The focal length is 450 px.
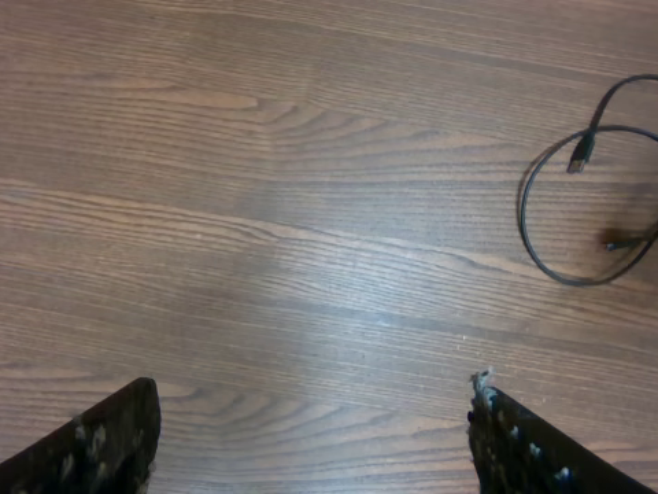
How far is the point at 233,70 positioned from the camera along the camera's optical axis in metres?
0.450

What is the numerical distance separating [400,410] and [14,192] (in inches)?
16.61

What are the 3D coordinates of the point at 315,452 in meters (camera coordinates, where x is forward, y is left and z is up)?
(0.410, 0.012, -0.189)

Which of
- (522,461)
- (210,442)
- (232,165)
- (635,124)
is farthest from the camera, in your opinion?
(635,124)

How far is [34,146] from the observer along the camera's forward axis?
1.391 ft

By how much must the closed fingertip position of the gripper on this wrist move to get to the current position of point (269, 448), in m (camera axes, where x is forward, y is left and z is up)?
(0.311, 0.053, -0.151)

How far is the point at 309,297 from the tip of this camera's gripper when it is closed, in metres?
0.332

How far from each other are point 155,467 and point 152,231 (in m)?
0.216

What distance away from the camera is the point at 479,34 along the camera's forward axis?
0.479m

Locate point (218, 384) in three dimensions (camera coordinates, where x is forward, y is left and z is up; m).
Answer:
(0.410, 0.102, -0.127)

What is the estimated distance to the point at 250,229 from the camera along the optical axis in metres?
0.430

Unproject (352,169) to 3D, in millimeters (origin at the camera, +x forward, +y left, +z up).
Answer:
(447, -24, 78)

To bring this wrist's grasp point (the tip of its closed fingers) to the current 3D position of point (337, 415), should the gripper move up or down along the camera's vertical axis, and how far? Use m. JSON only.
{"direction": "down", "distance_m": 0.123}

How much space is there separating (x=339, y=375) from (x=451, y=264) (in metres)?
0.154

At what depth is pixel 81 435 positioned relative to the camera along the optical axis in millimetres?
66

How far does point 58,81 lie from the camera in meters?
0.434

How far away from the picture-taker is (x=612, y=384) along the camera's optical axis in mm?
440

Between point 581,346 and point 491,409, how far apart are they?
1.390 ft

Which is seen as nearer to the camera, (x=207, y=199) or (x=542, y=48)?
(x=207, y=199)

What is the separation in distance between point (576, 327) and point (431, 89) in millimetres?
282

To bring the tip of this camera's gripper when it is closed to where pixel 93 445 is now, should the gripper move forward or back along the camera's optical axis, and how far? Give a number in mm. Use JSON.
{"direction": "back", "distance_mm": 28}

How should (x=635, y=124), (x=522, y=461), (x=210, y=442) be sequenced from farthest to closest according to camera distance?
(x=635, y=124) → (x=210, y=442) → (x=522, y=461)

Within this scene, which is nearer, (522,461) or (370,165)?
(522,461)

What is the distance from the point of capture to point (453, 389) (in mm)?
427

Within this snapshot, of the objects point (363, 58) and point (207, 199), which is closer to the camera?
point (207, 199)

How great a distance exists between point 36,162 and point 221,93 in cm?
19.0

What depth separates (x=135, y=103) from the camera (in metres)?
0.438
